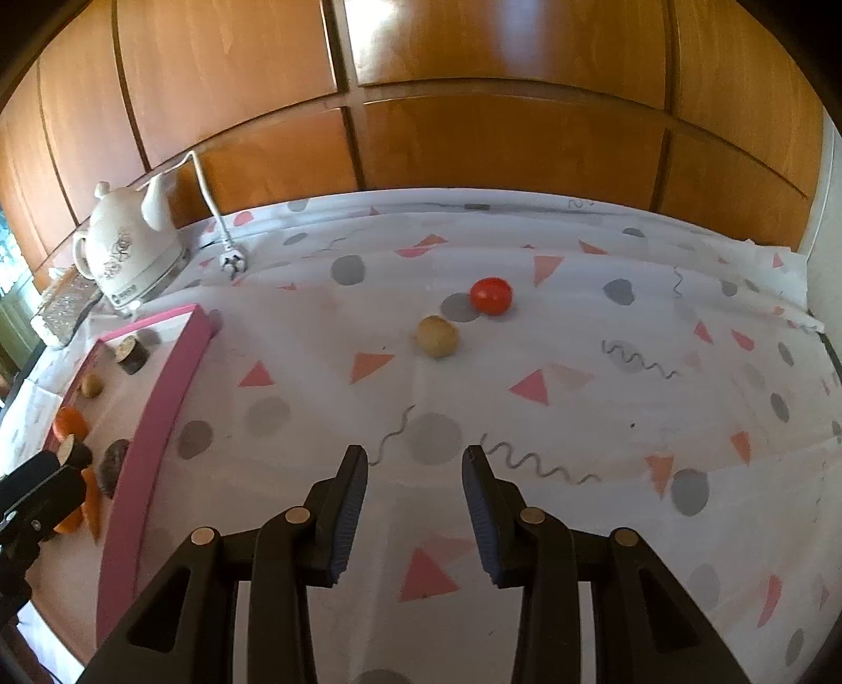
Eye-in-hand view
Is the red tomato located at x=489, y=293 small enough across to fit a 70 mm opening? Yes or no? Yes.
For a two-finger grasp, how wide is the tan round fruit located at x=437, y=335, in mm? Probably around 28 mm.
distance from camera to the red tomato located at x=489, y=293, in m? Its depth is about 0.221 m.
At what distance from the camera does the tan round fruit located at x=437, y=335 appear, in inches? Close to 7.9 in.
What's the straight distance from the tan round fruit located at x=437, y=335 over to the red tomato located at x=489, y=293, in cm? They're about 5.5 cm apart.
